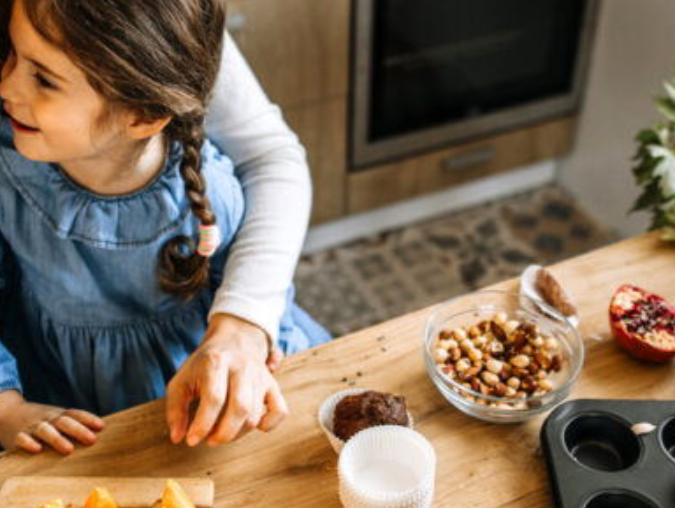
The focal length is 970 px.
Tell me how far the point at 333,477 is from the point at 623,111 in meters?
1.80

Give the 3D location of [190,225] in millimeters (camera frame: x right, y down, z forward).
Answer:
(-176, -34, 1146)

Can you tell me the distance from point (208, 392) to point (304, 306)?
1.38 m

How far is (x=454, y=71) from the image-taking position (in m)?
2.36

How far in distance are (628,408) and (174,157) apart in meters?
0.55

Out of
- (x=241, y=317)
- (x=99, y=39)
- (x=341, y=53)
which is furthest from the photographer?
(x=341, y=53)

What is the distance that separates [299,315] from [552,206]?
4.80ft

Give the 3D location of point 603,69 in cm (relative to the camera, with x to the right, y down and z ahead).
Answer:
(66, -47, 250)

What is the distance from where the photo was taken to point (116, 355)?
119 centimetres

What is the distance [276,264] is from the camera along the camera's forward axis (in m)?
1.16

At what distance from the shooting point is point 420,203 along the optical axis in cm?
262

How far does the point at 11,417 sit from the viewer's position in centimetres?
103

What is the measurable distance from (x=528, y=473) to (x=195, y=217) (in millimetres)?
467

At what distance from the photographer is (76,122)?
0.96m

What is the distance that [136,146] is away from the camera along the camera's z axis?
3.55 feet

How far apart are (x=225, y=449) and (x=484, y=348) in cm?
28

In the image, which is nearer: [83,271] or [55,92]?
[55,92]

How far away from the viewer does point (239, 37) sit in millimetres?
2023

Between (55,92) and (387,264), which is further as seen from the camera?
(387,264)

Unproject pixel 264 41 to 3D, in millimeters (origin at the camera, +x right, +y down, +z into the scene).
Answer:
(-158, -457, 2058)

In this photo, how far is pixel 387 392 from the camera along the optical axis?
101 centimetres

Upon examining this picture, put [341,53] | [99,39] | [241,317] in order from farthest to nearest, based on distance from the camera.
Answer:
[341,53] → [241,317] → [99,39]

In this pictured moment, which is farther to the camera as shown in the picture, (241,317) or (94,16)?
(241,317)
